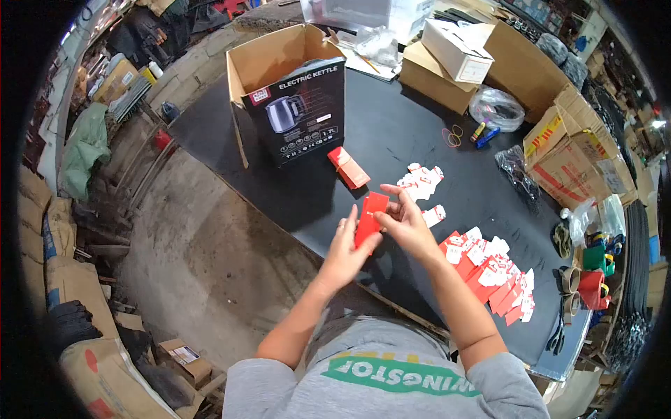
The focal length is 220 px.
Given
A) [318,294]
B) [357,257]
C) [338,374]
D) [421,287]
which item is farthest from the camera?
[421,287]

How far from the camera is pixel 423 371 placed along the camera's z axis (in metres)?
0.214

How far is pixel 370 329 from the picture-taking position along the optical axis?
0.372 m

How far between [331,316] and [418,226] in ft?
0.999

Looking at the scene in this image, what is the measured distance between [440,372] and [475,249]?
28.0cm

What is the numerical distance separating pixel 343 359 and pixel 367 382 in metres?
0.053

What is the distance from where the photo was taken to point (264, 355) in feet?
0.962

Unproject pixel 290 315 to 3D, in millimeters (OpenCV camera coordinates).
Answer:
(-88, 168, 291)

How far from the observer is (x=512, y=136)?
1.806 feet

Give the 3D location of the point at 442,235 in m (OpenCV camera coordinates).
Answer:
(0.209, 0.063, 0.435)

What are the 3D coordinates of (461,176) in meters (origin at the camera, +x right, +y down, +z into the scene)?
(0.286, -0.077, 0.484)

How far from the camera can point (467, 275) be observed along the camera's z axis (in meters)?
0.396

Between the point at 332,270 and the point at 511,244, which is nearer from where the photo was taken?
the point at 332,270

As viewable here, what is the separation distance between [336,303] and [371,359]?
25.2 centimetres

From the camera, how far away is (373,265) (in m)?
0.419

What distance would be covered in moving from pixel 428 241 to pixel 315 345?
0.331m

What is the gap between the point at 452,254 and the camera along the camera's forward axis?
409 millimetres

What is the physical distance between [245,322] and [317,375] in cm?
108.0

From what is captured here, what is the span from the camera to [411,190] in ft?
1.493

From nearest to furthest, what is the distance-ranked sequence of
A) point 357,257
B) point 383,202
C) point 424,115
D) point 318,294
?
point 318,294
point 357,257
point 383,202
point 424,115

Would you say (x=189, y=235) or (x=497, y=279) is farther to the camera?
(x=189, y=235)

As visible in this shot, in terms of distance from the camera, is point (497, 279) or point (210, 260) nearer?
point (497, 279)

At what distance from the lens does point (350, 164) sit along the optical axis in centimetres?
45.5
